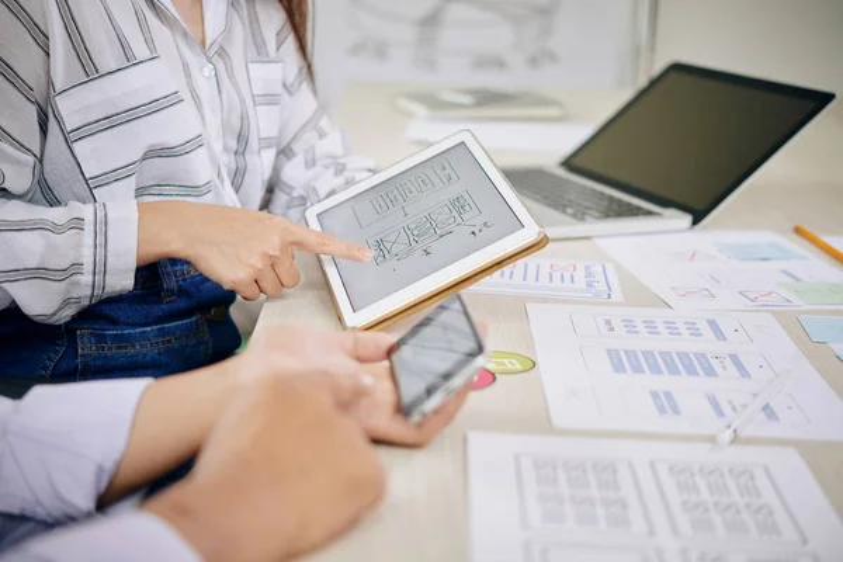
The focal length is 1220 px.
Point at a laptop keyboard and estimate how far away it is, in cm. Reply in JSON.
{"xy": [571, 195], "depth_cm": 155.4}
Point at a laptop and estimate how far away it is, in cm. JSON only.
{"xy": [666, 153], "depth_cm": 158.6}
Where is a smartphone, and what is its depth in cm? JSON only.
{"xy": [436, 358], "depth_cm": 103.9}
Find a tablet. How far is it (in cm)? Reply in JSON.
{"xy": [423, 232], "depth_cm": 124.5}
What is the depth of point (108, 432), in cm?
101.4
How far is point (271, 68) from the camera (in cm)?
152.3
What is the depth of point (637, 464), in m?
1.023
